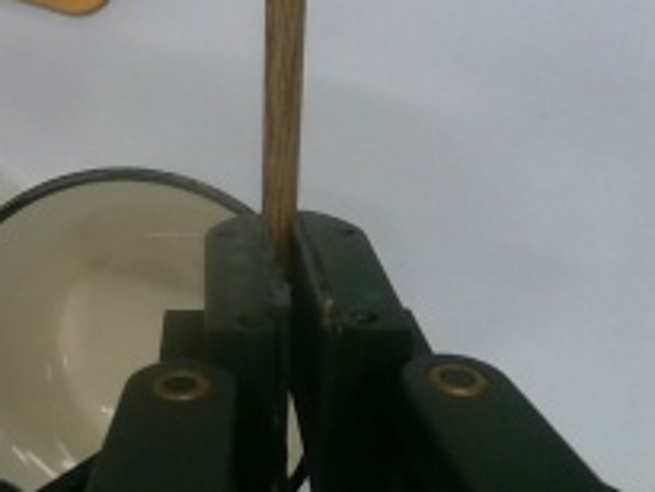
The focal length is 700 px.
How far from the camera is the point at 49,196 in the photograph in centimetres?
14.3

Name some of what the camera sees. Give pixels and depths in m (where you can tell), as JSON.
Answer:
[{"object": "wooden stick", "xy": [282, 30]}, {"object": "mug", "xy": [84, 317], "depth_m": 0.227}]

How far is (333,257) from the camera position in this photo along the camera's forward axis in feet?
0.313

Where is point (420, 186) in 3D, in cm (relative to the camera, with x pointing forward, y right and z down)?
(24.9, 3.1, -2.1)

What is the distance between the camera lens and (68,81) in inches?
9.40

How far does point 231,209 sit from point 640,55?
0.181m

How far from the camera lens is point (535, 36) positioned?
256mm

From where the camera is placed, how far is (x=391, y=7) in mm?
252

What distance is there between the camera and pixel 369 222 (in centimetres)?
24.7

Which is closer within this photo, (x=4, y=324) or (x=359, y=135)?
(x=4, y=324)

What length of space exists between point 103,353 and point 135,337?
12 millimetres

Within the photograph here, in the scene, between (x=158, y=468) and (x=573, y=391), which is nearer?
(x=158, y=468)

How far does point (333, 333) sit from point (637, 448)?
207mm

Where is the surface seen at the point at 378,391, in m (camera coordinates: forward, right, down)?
(0.082, 0.005, 0.016)

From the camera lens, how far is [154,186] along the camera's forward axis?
148 millimetres

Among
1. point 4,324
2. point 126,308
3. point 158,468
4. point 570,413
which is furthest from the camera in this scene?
point 570,413

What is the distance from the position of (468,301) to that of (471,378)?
0.568ft

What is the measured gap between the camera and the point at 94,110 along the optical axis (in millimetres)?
239
